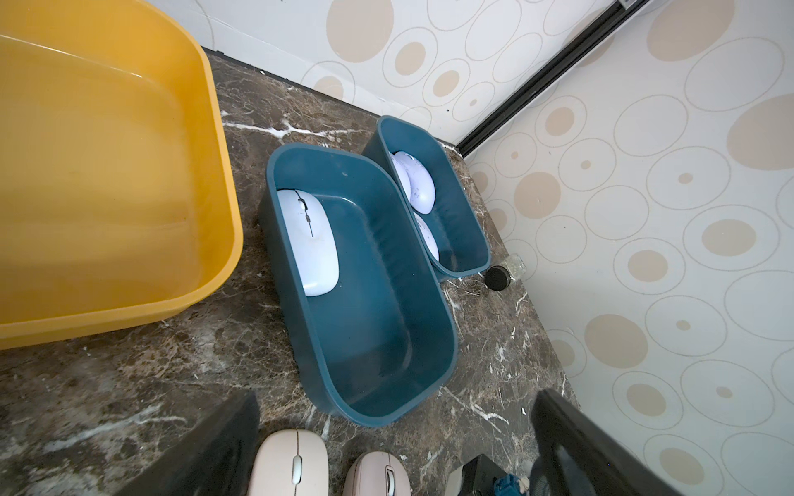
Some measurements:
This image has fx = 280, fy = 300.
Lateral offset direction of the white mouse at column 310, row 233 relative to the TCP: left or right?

left

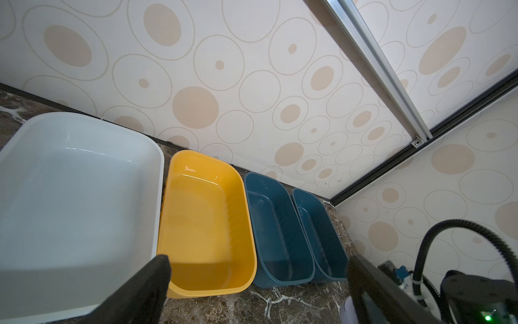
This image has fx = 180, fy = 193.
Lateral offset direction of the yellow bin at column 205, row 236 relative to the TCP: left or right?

left

